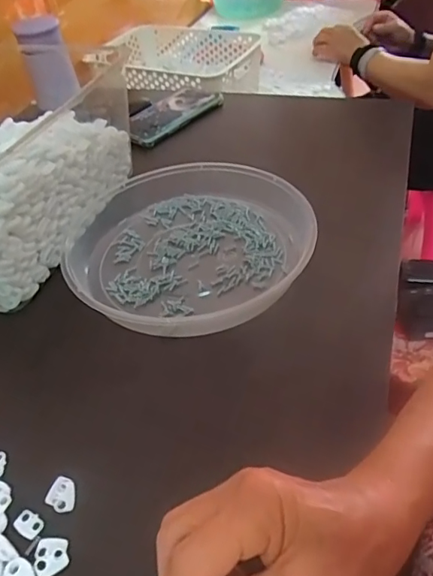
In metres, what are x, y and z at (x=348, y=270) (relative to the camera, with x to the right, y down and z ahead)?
(0.123, -0.016, 0.460)

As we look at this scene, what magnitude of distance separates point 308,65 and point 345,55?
96 millimetres

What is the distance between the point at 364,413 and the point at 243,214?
9.94 inches

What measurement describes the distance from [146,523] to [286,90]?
93.9 centimetres

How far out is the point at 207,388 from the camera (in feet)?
1.24

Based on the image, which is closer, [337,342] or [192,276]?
[337,342]

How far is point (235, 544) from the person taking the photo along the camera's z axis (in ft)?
0.71

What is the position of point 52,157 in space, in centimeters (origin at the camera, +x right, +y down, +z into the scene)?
(-15.3, -12.3, 46.2)

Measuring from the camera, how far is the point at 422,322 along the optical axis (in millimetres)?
779

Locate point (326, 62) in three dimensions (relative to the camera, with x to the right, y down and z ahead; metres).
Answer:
(0.243, -0.497, 1.064)

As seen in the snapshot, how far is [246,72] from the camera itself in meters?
1.00

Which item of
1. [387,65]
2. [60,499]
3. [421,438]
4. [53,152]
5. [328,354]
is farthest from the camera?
[387,65]

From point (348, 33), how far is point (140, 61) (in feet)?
1.52

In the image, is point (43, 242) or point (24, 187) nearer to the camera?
point (24, 187)

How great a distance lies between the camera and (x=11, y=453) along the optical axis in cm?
36.1

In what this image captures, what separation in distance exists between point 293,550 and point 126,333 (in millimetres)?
250

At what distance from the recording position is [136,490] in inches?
13.09

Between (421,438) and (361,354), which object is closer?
(421,438)

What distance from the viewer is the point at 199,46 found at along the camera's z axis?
3.330 ft

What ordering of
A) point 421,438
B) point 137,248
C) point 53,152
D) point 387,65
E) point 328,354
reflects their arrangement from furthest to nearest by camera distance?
point 387,65, point 137,248, point 53,152, point 328,354, point 421,438

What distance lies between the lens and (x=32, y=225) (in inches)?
17.69

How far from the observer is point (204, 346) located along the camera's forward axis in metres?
0.40

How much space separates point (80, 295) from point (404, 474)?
0.28m
